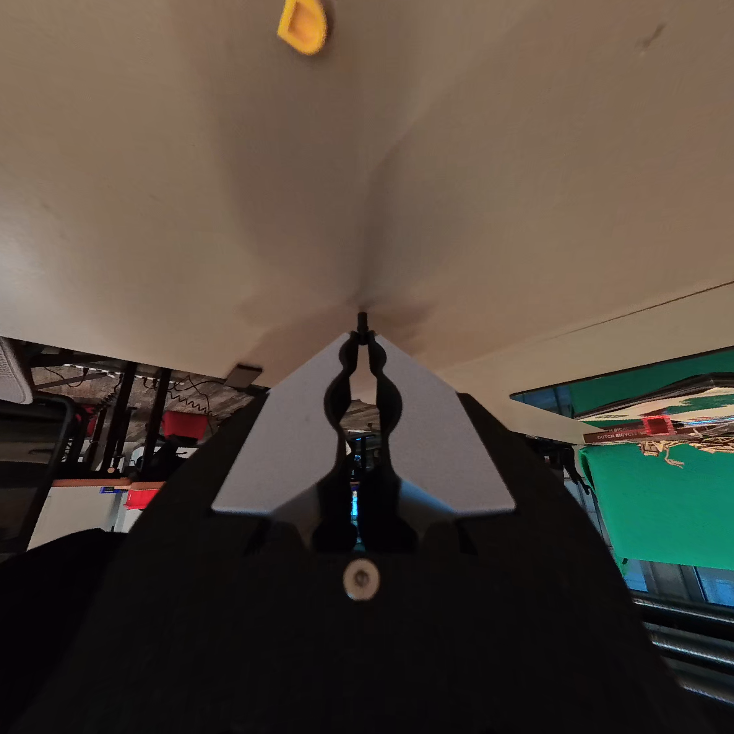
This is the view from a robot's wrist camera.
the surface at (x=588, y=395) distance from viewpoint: 32.9 centimetres.
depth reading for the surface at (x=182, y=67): 6.5 centimetres.
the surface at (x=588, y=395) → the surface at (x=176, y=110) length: 39.1 centimetres.
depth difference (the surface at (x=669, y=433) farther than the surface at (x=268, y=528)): 36.8 centimetres.
